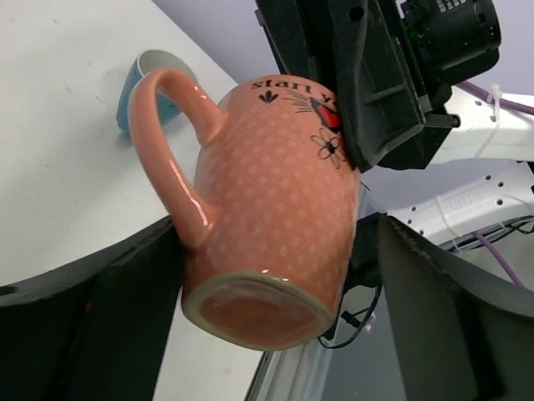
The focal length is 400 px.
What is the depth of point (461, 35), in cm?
26.0
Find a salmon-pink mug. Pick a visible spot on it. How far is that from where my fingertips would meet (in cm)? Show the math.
Where the fingertips would meet: pixel (282, 222), depth ≈ 14.9 cm
Salmon-pink mug: pixel (264, 220), depth ≈ 11.6 cm
Forward = object depth - fingertip depth = 11.6 - 14.9 = -3.3 cm
Right of the fingertips ≈ -0.4 cm
Down from the fingertips ≈ -0.4 cm
Distance = sqrt(forward^2 + right^2 + down^2) = sqrt((-3.3)^2 + (-0.4)^2 + (-0.4)^2) = 3.3 cm
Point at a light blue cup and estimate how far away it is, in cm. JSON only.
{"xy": [150, 60], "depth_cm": 49.8}
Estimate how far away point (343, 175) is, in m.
0.14
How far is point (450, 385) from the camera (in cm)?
7.8
